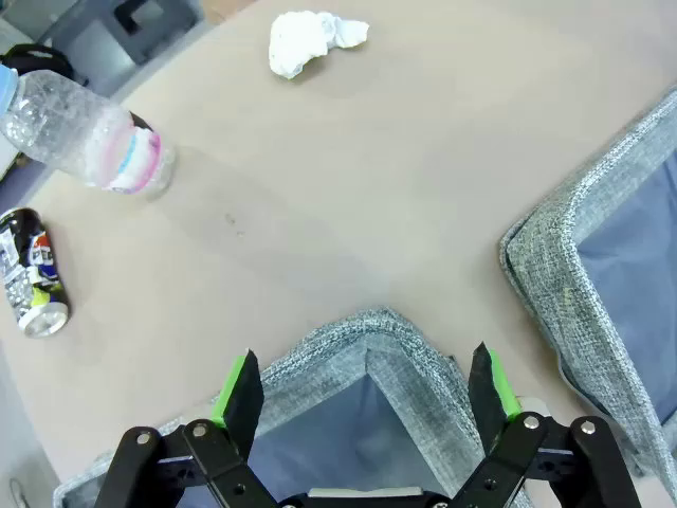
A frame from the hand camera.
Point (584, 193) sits 14.0 cm from the camera.
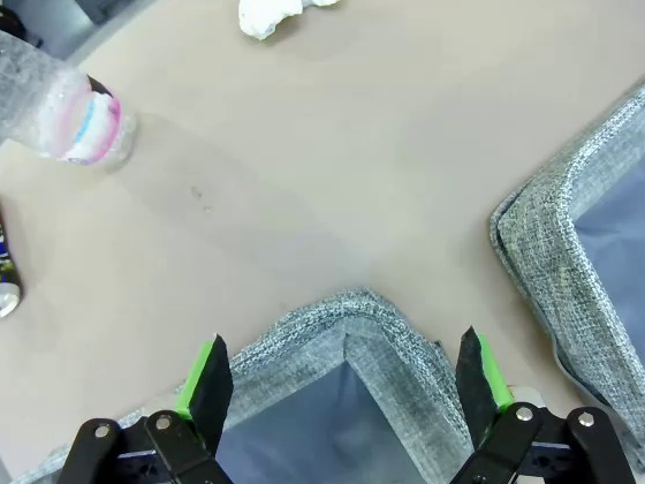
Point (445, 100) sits 24.3 cm from the camera.
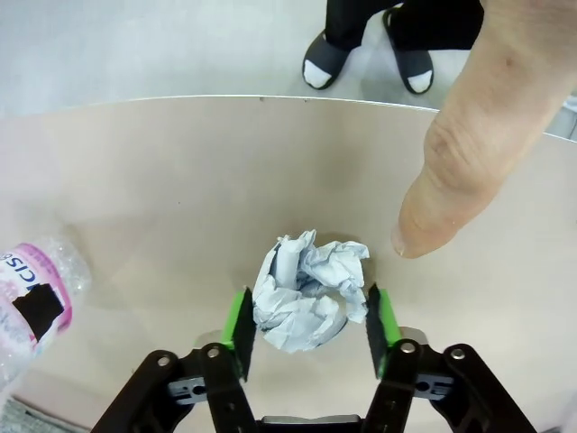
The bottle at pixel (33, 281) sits 11.5 cm from the camera.
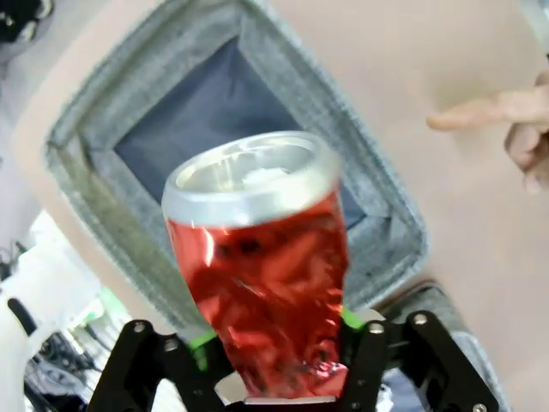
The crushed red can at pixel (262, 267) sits 8.1 cm from the camera.
